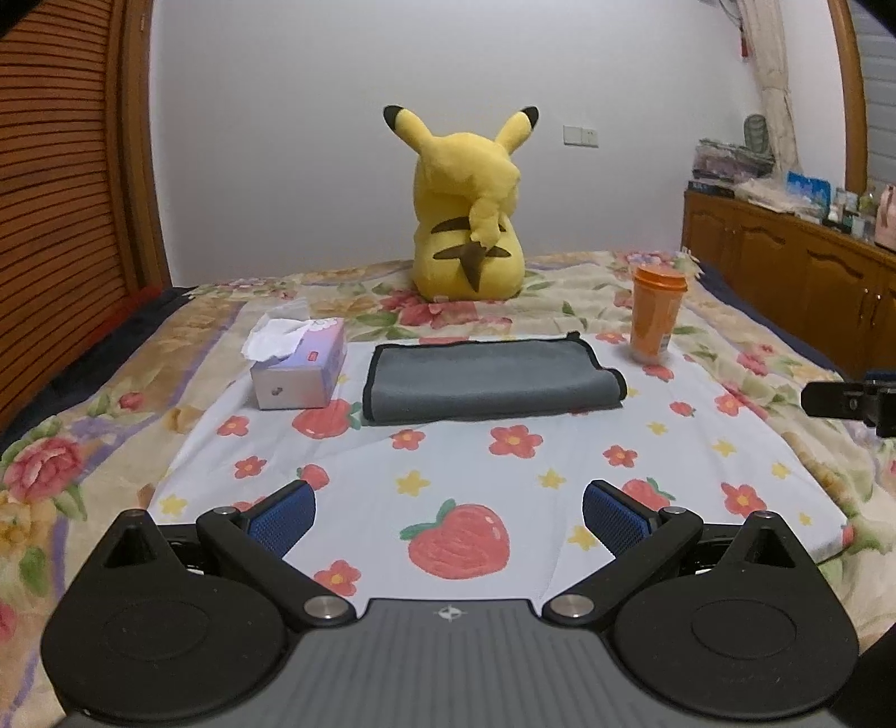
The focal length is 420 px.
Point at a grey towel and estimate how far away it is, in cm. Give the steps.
Location: (488, 381)
Edges: (364, 386), (619, 371)
Span in pixels = sqrt((619 - 364)**2 + (386 - 371)**2) = 255 px
True span ~ 29.5 cm
Distance = focal length * true span / span in pixels = 420 * 29.5 / 255 = 48.6 cm
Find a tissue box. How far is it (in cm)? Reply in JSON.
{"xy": [297, 364], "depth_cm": 44.2}
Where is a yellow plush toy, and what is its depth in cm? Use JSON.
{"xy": [468, 224], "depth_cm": 76.8}
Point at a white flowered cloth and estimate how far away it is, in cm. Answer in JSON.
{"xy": [476, 476], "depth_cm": 36.5}
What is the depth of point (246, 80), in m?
1.252
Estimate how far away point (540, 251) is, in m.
1.804
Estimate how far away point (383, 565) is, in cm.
28.2
